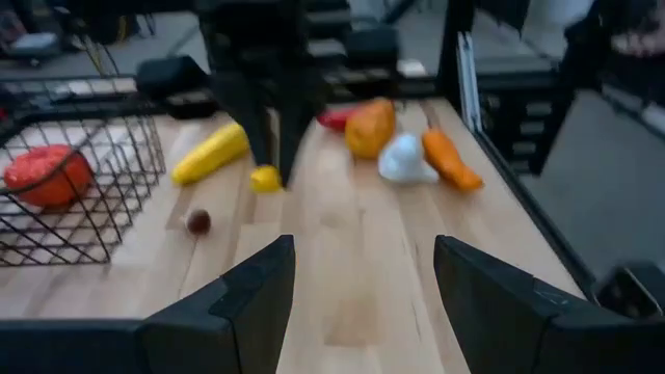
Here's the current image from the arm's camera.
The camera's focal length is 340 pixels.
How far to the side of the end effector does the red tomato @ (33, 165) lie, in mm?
351 mm to the left, more or less.
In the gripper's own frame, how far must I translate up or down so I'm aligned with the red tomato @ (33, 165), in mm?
It's 47 mm down in the gripper's frame.
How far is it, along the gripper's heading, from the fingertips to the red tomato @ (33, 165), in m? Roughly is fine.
Estimated 0.26 m.
